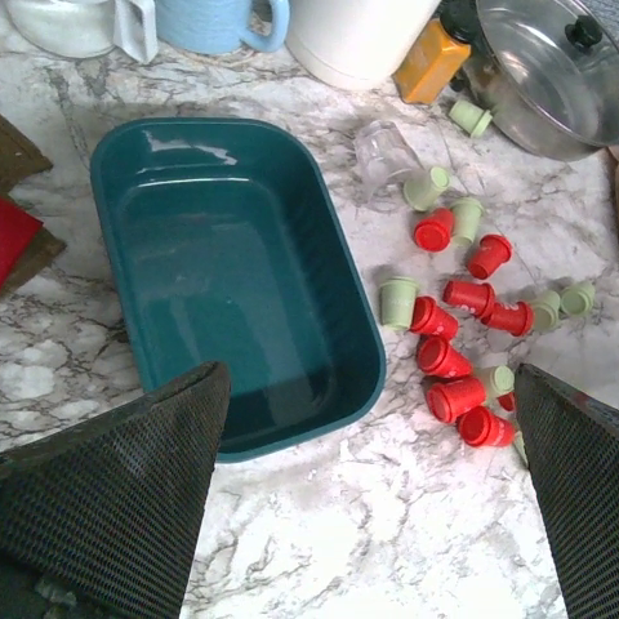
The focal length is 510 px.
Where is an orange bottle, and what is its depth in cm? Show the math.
Position in the image: (440, 50)
Edge pixels: (415, 43), (454, 73)
Apparent size = sqrt((454 - 415)^2 + (73 - 43)^2) = 49 px
True size ≈ 5.1 cm
Depth = focal length * true size / apparent size = 510 * 5.1 / 49 = 53.1 cm
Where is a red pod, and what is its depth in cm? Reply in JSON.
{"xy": [431, 321], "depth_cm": 44.4}
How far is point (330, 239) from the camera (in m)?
0.40
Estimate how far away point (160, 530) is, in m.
0.11
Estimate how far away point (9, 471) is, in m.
0.07
